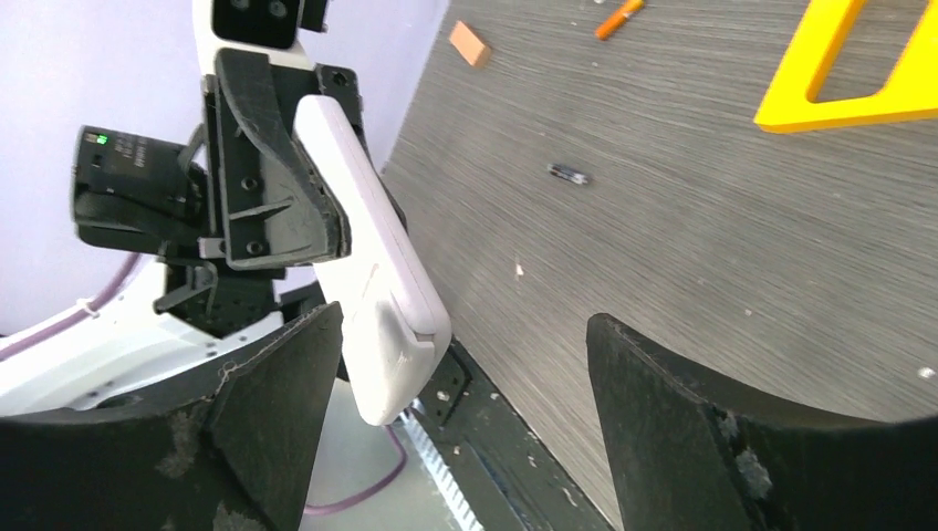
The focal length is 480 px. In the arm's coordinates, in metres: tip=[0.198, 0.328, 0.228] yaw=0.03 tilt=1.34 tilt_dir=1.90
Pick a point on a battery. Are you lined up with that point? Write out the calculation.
Battery: at (558, 170)
Spot straight below the gripper: (461, 321)
Offset right in the image ≈ -0.120 m, after correcting for the viewing angle (in raw pixels, the point is right of the landing spot)
Offset up in the image ≈ 0.174 m
Image right, in the arm's axes = (cos(yaw), sin(yaw)) = (cos(0.03), sin(0.03)) = (1.000, 0.030)
Image up, in the arm's axes = (-sin(yaw), cos(yaw)) = (-0.030, 1.000)
Move = offset right * image right + offset up * image up = -0.120 * (1.000, 0.030) + 0.174 * (-0.030, 1.000) = (-0.125, 0.170) m
Goal = tip + move = (0.198, 0.328) + (-0.125, 0.170) = (0.073, 0.498) m
Length of the move = sqrt((-0.125)^2 + 0.170^2) = 0.211 m
Lined up (within 0.02 m)? 0.211 >= 0.02, so no
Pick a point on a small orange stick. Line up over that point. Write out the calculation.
Small orange stick: at (611, 24)
Spot straight below the gripper: (461, 321)
Offset right in the image ≈ -0.052 m, after correcting for the viewing angle (in raw pixels, the point is right of the landing spot)
Offset up in the image ≈ 0.277 m
Image right, in the arm's axes = (cos(yaw), sin(yaw)) = (cos(0.03), sin(0.03)) = (1.000, 0.030)
Image up, in the arm's axes = (-sin(yaw), cos(yaw)) = (-0.030, 1.000)
Move = offset right * image right + offset up * image up = -0.052 * (1.000, 0.030) + 0.277 * (-0.030, 1.000) = (-0.060, 0.275) m
Goal = tip + move = (0.198, 0.328) + (-0.060, 0.275) = (0.138, 0.603) m
Length of the move = sqrt((-0.060)^2 + 0.275^2) = 0.281 m
Lined up already (within 0.02 m)? 0.281 >= 0.02, so no
